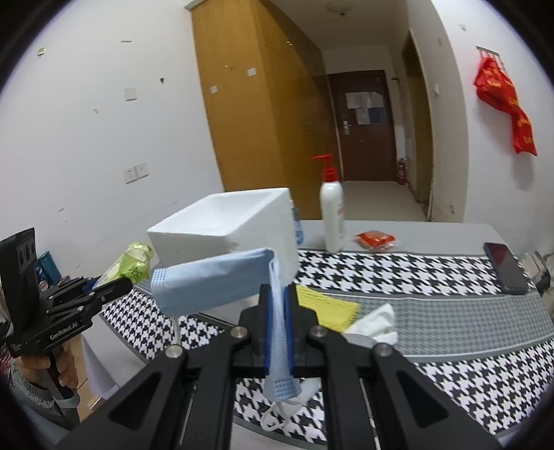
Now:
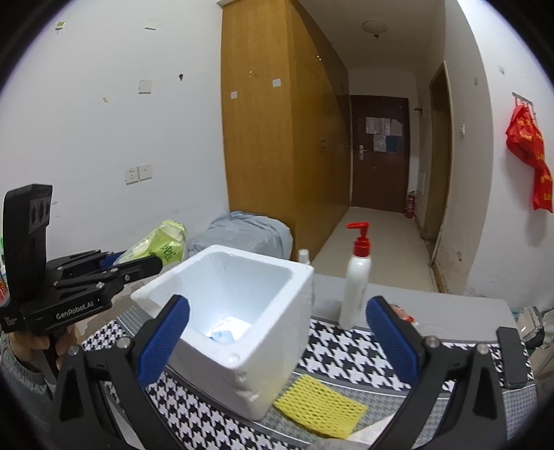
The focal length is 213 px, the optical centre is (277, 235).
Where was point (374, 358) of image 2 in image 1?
[361, 271]
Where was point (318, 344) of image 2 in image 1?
[309, 266]
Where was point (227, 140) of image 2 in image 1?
[213, 131]
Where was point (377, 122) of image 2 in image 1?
[357, 96]
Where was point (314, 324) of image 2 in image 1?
[305, 254]
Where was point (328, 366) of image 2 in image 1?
[319, 280]
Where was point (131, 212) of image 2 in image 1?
[134, 208]
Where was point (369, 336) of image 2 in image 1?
[355, 256]
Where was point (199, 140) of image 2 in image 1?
[187, 135]
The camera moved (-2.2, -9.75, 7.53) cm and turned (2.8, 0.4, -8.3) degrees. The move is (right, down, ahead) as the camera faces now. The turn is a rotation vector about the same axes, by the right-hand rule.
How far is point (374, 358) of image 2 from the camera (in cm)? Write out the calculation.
Same point in image 1: (361, 271)
Lens distortion: too large to triangulate
Depth ~ 27.6 cm
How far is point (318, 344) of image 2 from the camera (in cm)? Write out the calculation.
Same point in image 1: (309, 266)
Lens distortion: too large to triangulate
Depth ~ 32.1 cm
